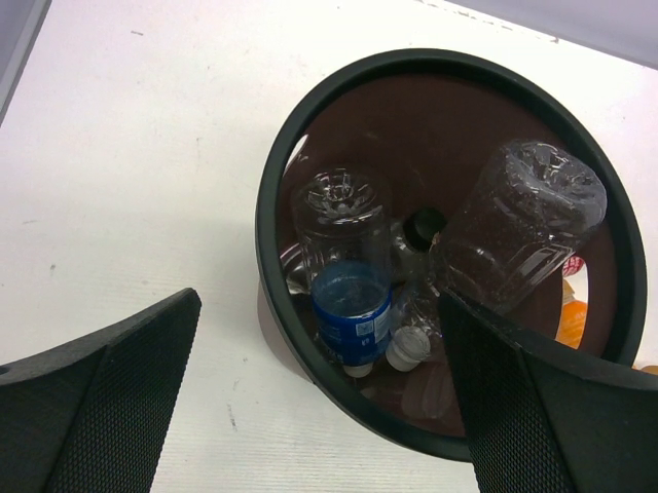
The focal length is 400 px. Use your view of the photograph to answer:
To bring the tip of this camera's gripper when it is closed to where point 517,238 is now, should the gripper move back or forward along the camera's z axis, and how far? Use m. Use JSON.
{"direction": "forward", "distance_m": 0.065}

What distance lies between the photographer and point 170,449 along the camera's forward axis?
1.119 ft

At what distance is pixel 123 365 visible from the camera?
10.3 cm

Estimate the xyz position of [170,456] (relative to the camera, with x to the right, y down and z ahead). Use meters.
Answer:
(-0.142, 0.177, 0.339)

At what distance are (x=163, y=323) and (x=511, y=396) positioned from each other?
0.100 meters

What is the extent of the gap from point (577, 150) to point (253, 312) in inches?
11.68

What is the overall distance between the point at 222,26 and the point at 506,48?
400 millimetres

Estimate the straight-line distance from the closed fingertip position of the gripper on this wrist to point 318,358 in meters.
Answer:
0.017

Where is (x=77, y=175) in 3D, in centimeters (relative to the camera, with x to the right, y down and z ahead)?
(-24.9, -7.2, 38.2)

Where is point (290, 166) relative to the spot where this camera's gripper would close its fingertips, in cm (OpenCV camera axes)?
(-1.3, -6.4, 4.1)

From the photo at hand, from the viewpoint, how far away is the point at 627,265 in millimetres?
203

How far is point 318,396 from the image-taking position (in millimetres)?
383

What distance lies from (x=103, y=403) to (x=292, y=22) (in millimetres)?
514

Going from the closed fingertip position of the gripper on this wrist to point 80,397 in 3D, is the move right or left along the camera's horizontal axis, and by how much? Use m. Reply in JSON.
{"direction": "left", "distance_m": 0.047}

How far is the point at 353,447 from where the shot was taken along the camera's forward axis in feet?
1.241

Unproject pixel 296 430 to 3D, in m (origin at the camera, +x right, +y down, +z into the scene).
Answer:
(-0.036, 0.168, 0.370)

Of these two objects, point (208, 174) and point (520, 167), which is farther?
point (208, 174)

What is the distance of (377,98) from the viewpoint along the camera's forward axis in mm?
211

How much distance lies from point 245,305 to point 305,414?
11.8cm

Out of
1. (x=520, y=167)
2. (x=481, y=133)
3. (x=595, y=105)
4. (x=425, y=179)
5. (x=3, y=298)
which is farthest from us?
(x=595, y=105)

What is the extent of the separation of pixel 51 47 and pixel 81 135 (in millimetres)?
105

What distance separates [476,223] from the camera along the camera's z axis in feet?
0.740

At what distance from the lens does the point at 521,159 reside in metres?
0.201

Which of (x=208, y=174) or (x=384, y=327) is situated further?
(x=208, y=174)

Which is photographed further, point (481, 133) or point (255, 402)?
point (255, 402)

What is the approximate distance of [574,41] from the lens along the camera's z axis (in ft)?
2.059

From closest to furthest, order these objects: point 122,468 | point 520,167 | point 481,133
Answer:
1. point 122,468
2. point 520,167
3. point 481,133
